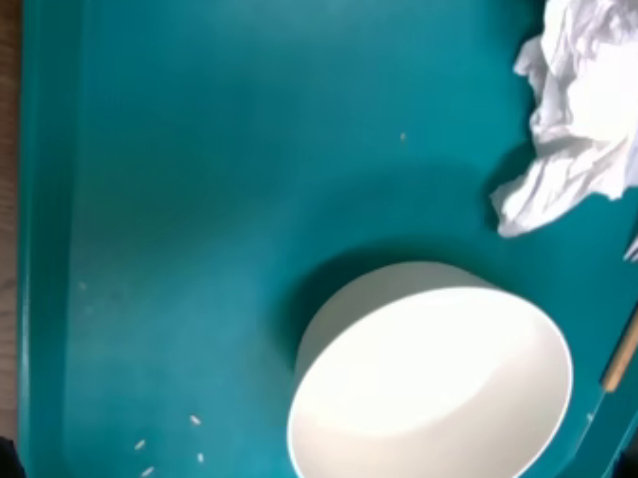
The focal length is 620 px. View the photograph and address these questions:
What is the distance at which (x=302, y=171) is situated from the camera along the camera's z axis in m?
0.243

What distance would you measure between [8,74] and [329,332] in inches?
5.77

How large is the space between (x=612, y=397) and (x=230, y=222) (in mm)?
225

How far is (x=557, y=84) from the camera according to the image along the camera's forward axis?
8.88 inches

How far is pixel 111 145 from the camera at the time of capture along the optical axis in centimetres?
22.6

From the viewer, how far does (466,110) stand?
0.804ft

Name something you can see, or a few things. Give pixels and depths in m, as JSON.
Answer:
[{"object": "bowl", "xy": [431, 393], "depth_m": 0.299}]

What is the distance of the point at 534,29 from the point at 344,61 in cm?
7.5

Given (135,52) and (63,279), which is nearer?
(135,52)

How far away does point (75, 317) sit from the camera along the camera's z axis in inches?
9.89

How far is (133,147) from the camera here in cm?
22.7

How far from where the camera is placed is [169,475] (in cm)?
29.4

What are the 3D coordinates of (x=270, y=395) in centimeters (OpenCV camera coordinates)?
(-2.2, 7.3, 28.6)

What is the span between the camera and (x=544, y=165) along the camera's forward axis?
0.790 ft

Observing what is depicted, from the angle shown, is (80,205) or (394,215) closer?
(80,205)

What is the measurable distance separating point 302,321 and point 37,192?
120 mm

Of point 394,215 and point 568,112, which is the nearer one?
point 568,112

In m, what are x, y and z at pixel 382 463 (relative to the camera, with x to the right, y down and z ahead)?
(0.030, 0.106, 0.288)
